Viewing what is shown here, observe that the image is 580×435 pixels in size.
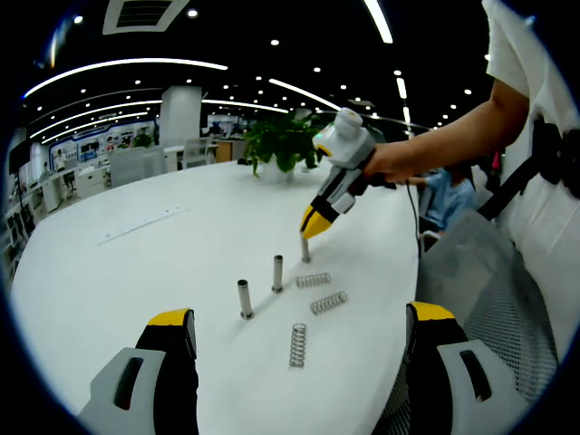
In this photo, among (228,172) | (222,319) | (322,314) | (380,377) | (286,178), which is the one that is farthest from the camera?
(228,172)

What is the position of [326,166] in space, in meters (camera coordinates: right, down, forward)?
(0.210, -0.393, 1.321)

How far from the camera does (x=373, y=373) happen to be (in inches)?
5.92

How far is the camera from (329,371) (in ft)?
0.517

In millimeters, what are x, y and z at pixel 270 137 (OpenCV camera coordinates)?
(-102, -321, 680)

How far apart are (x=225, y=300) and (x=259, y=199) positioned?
1.305 ft

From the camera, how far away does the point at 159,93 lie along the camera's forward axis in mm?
3808

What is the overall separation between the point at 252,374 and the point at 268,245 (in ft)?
0.823

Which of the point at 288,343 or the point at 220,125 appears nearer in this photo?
the point at 288,343

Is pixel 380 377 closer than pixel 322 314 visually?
Yes

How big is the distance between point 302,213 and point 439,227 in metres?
0.937

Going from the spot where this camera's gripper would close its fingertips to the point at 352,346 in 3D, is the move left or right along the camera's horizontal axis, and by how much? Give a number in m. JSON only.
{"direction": "right", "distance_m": 0.063}

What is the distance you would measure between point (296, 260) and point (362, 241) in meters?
0.171

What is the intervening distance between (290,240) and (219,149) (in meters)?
4.624

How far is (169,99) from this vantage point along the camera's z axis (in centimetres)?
361.1

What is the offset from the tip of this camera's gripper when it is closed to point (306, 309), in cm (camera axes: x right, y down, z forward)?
(0.9, 6.0, 12.3)

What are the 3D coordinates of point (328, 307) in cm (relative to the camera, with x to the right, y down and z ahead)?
(4.3, 11.9, 24.4)

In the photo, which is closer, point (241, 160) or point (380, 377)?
point (380, 377)

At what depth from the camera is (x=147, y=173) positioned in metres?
1.065

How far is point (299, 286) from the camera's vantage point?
277 mm

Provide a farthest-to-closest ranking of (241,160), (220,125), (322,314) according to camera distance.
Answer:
(220,125) > (241,160) > (322,314)

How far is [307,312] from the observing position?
23.5cm

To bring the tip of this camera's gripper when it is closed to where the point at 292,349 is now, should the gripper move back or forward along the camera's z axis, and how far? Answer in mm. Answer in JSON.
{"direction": "forward", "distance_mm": 67}

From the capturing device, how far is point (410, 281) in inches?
11.61

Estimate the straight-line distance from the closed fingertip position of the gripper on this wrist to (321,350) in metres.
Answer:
0.113

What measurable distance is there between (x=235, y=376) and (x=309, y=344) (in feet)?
0.303

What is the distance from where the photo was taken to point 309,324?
0.216 m
